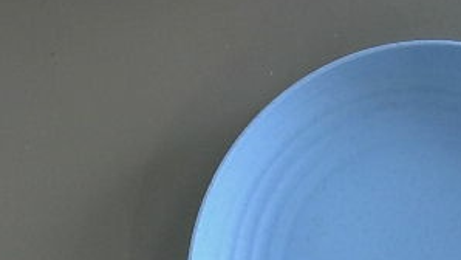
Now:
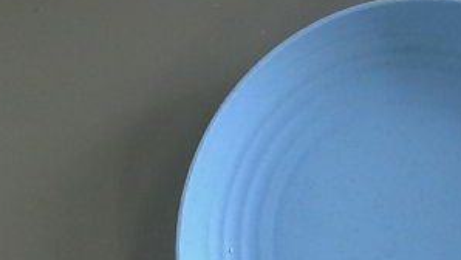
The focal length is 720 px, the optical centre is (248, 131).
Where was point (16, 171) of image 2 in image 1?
[33, 209]
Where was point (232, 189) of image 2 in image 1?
[242, 227]
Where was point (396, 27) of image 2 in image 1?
[402, 69]
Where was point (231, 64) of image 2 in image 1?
[240, 104]
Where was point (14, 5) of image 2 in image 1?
[31, 48]
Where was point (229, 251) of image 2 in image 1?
out of view
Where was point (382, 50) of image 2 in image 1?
[389, 90]
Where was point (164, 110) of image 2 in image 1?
[176, 150]
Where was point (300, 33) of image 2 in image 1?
[307, 78]
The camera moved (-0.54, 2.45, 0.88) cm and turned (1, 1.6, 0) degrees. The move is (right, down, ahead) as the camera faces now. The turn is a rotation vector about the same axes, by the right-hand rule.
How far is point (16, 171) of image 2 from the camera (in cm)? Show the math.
Match in image 1: (33, 209)
Lens distortion: small
Corrected for the turn = (33, 209) rotated by (-1, -1.6, 0) degrees = (10, 222)
Shift in y = 222 - 171 = 51 px
Pixels from centre = 222 - 131 = 91 px
Depth = (focal length * move down - pixels from centre * move ahead) / shift = (720 * 2.45 - 91 * 0.88) / 51 = (1764 - 80.08) / 51 = 1683.92 / 51 = 33.0 cm
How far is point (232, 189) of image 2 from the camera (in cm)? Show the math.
Match in image 1: (242, 227)
Lens distortion: small
Corrected for the turn = (242, 227) rotated by (-1, -1.6, 0) degrees = (222, 240)
Shift in y = 240 - 189 = 51 px
Pixels from centre = 240 - 131 = 109 px
Depth = (focal length * move down - pixels from centre * move ahead) / shift = (720 * 2.45 - 109 * 0.88) / 51 = (1764 - 95.92) / 51 = 1668.08 / 51 = 32.7 cm
